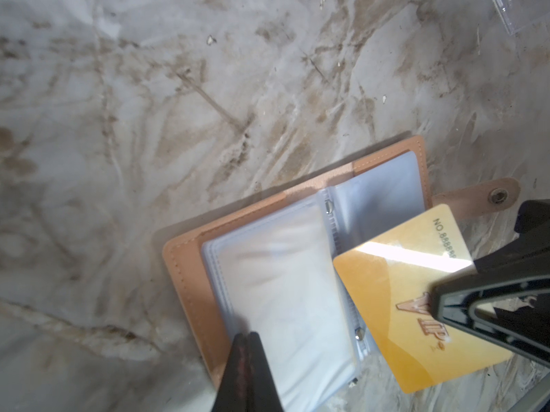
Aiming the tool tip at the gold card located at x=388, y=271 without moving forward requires 0.069 m right and 0.014 m up.
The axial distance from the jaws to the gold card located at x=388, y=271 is 0.026 m.
